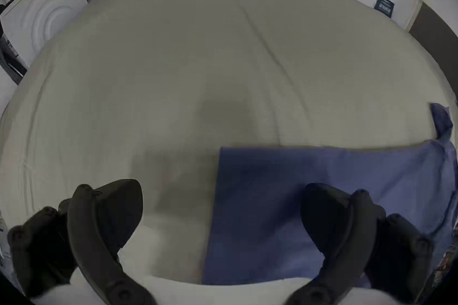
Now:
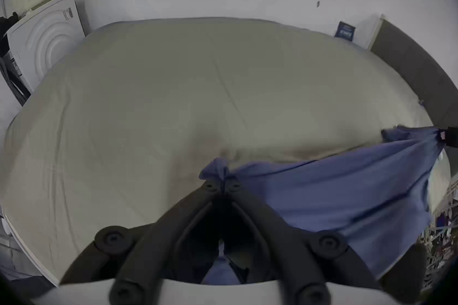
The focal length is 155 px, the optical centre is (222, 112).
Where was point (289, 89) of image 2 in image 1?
[351, 54]
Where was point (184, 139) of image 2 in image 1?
[182, 128]
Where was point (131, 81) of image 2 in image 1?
[117, 36]
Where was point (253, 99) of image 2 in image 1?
[307, 60]
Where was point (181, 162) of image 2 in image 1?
[172, 178]
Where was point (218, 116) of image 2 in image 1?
[250, 84]
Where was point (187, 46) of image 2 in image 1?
out of view
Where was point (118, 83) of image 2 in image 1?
[102, 41]
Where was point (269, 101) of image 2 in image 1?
[331, 66]
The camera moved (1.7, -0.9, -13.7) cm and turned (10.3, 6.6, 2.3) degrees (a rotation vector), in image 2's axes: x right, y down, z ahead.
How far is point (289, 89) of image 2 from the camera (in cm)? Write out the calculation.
Match in image 1: (351, 54)
Lens distortion: too large to triangulate
Depth by eye ≈ 35.8 cm
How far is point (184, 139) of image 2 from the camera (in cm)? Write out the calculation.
Match in image 1: (182, 128)
Lens distortion: small
Without the rotation = (182, 128) rotated by (-10.3, -6.6, -2.3) degrees = (162, 160)
Shift in x = 162 - 184 = -22 px
Pixels from centre = 162 - 222 = -60 px
Depth = (focal length × move right - pixels from centre × move ahead) / shift = (155 × 1.7 - (-60) × (-13.7)) / (-22) = (263.5 - 822) / (-22) = -558.5 / (-22) = 25.4 cm
